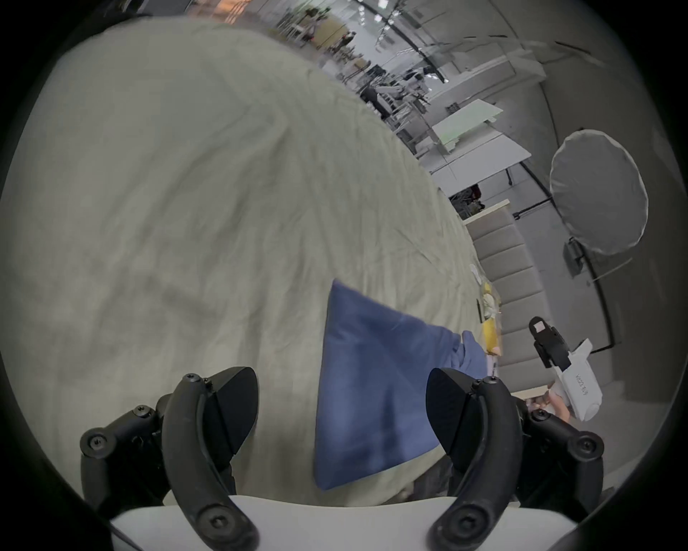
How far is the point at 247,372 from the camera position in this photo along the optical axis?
0.087 metres

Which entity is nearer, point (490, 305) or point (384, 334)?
point (384, 334)

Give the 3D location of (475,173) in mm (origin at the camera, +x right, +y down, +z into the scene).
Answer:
(1902, -1490, 2310)

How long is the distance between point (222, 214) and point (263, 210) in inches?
1.37

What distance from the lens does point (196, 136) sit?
0.118m

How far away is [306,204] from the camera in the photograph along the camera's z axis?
187 mm

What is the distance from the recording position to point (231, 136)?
0.145 m

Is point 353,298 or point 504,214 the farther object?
point 504,214

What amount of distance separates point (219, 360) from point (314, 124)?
1.089 ft

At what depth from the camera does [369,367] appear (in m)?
0.174

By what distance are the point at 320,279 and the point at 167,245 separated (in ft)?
0.386

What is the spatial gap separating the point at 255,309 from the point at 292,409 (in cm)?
7.2

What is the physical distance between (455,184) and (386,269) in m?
3.107

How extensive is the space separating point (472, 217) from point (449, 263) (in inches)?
40.42

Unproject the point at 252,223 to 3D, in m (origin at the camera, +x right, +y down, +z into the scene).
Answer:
(-0.068, -0.039, 0.138)

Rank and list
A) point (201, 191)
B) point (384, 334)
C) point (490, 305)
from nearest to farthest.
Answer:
point (201, 191)
point (384, 334)
point (490, 305)

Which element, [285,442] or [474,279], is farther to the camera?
[474,279]

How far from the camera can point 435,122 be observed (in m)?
4.021

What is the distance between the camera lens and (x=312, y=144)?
235 mm

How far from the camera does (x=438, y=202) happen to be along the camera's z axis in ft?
2.449

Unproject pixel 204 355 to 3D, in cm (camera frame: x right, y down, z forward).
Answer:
(-7.6, 4.3, 8.9)

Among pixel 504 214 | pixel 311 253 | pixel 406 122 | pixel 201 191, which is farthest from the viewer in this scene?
pixel 406 122

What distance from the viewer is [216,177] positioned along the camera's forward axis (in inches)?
4.92
